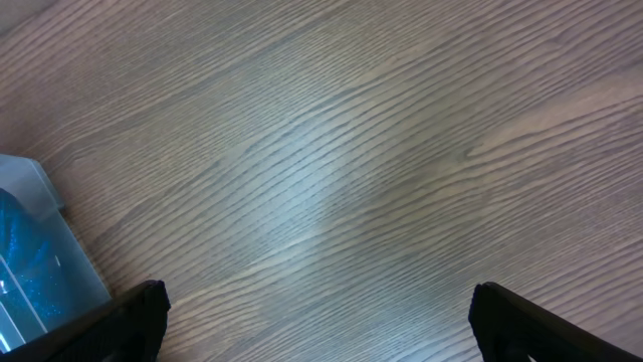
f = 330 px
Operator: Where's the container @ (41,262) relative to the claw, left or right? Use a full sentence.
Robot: To grasp the container @ (41,262), the jaws have to slide left.
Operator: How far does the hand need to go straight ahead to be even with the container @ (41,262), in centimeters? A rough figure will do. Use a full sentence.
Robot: Looking down the gripper's axis, the fingertips are behind the container @ (41,262) by 19cm.
